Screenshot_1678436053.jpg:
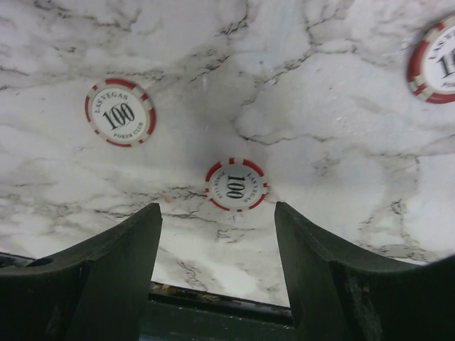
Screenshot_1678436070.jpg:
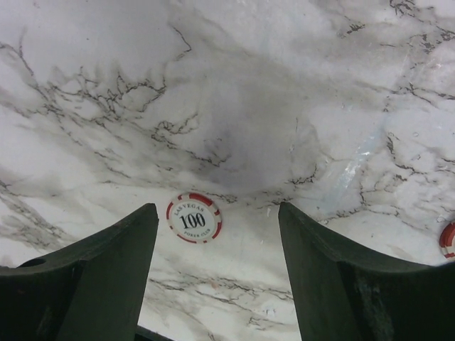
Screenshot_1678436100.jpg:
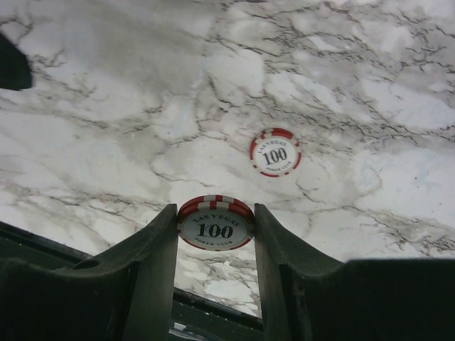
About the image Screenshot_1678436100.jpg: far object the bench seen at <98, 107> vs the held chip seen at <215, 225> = bench
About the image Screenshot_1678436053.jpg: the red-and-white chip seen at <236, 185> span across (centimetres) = 3.9
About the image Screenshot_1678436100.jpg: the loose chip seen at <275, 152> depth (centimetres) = 21.9
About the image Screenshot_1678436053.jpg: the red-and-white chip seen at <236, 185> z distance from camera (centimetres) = 18.2
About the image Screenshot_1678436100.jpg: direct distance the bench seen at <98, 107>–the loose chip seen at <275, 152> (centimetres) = 14.4
